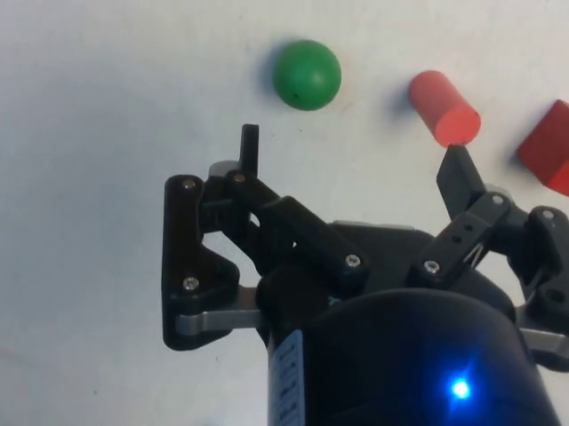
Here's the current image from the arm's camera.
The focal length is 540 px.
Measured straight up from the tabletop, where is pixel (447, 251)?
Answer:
248 mm
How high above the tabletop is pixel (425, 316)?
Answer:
275 mm
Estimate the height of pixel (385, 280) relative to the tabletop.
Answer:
252 mm
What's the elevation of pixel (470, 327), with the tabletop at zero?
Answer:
278 mm
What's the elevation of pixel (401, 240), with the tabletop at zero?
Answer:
233 mm
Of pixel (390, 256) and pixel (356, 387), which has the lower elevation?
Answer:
Pixel (390, 256)
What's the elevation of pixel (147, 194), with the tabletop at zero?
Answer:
0 mm
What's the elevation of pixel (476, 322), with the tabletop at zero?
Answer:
276 mm
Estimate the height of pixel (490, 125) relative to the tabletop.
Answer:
0 mm
